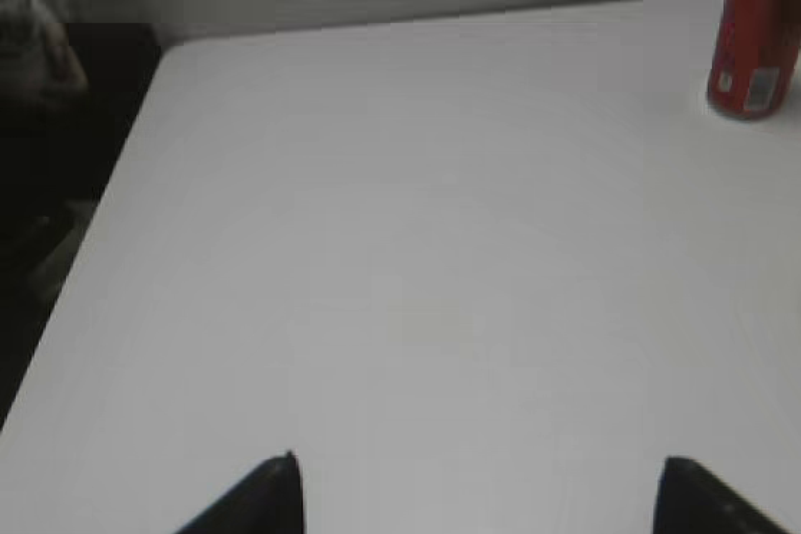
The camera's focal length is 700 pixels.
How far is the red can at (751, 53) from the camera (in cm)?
47.5
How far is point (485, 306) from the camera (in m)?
0.44
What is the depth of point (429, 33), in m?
0.65
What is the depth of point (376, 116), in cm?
57.7
